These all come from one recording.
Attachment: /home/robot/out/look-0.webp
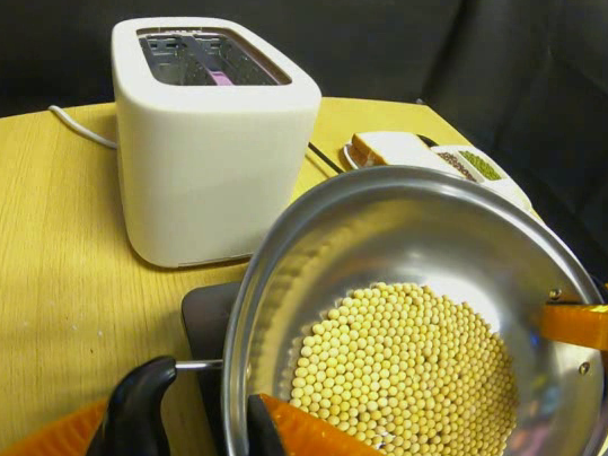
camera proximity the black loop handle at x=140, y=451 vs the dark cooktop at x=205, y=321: The black loop handle.
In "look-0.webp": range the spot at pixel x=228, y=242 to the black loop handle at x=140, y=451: 20.5 cm.
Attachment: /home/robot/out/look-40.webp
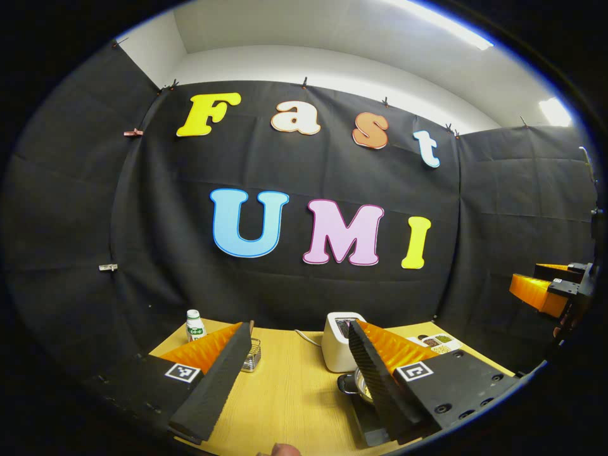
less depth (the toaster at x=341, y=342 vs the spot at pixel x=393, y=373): The spot at pixel x=393, y=373.
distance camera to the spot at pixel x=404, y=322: 96.4 cm.
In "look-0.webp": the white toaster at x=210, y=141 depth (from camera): 19.9 cm.
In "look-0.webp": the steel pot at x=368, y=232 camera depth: 22.4 cm.
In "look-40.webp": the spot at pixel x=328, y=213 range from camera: 89.7 cm.
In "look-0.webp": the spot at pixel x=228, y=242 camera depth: 27.9 cm.
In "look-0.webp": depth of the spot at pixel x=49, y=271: 24.4 cm.
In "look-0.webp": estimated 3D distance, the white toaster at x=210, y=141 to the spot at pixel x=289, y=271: 9.4 cm.
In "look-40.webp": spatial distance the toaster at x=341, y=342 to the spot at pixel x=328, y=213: 59.9 cm.
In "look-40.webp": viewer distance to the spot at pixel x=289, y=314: 87.5 cm.
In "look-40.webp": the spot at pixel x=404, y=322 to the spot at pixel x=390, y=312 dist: 15.1 cm.
